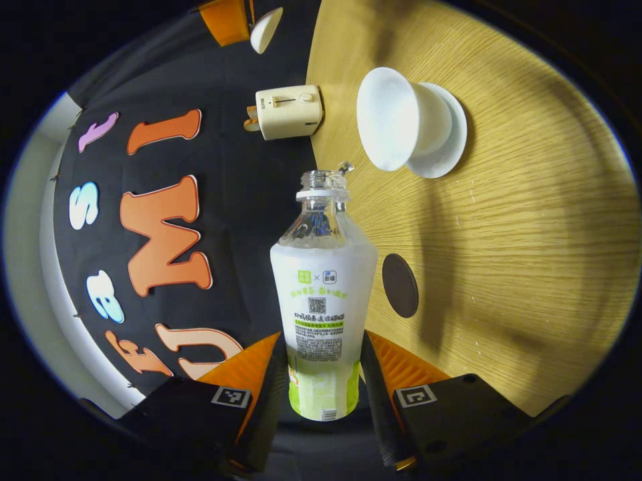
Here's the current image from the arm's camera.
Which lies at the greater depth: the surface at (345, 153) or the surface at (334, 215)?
surface at (345, 153)
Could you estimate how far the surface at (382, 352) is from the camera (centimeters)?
10.1
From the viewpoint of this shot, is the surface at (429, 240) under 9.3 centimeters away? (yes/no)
no
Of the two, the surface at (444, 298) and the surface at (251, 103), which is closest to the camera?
surface at (444, 298)
